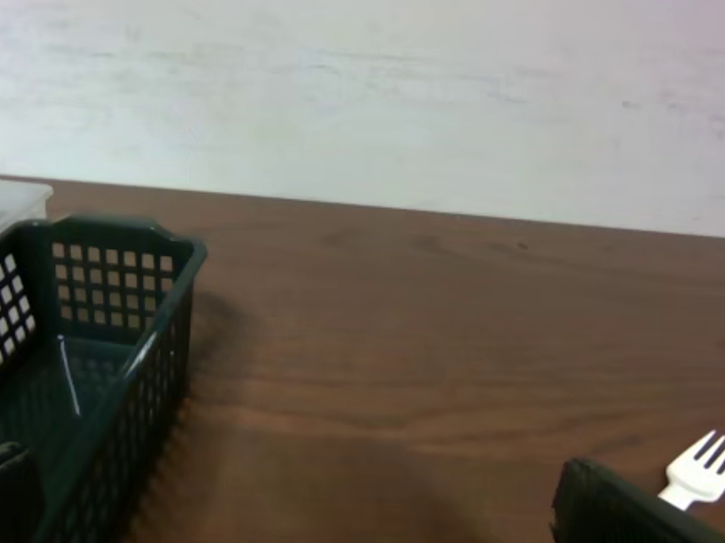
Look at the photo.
(1) Is the gripper going to be short of the black basket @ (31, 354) even after moving 21 in in the direction it points?
Solution: No
(2) What is the lateral distance, with direction, from the gripper tips to the black basket in inches? Digits only. Use signs: + is left.
Solution: 7.0
